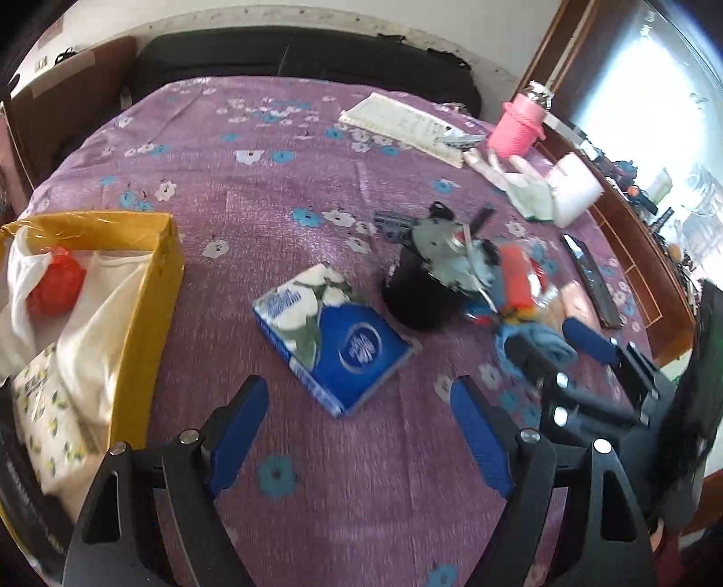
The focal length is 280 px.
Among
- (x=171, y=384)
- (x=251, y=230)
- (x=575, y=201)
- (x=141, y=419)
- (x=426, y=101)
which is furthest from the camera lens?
(x=426, y=101)

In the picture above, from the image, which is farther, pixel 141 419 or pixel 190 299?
pixel 190 299

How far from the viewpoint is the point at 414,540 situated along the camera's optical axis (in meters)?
0.109

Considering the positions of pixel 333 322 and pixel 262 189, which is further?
pixel 262 189

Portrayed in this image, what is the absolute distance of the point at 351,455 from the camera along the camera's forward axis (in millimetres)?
130

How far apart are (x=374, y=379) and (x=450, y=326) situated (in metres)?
0.085

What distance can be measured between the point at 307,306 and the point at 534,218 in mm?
334

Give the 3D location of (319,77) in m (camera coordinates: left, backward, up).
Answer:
(0.189, -0.968, 1.055)

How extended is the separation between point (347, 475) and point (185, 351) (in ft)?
0.366

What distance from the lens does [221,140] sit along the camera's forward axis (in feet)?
0.811

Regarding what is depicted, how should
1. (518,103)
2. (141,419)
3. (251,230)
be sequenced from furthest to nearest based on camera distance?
(518,103)
(251,230)
(141,419)

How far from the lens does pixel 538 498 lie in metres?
0.044

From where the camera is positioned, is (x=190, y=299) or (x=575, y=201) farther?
(x=575, y=201)

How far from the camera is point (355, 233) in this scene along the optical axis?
0.690ft

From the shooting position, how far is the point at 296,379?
0.145 m

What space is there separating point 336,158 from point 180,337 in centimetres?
23.0

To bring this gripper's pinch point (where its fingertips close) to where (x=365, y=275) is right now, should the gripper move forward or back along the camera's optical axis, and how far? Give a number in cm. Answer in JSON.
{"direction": "forward", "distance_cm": 6.2}

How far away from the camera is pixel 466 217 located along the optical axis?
273 mm

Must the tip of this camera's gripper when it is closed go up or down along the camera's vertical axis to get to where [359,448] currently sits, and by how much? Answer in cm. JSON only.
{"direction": "down", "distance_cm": 4.2}

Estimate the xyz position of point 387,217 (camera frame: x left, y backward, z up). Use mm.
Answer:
(-23, -225, 72)

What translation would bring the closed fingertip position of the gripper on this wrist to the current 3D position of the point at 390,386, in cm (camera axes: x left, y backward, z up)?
(-1.8, -2.6, -1.3)

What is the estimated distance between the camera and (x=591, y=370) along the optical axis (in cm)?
21.2

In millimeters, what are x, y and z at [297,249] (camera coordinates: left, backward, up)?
(45, -191, 39)

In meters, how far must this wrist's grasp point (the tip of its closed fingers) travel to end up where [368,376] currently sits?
0.005

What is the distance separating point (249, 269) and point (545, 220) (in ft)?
1.241

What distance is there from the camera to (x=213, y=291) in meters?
0.157

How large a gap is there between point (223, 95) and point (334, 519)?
1.817ft
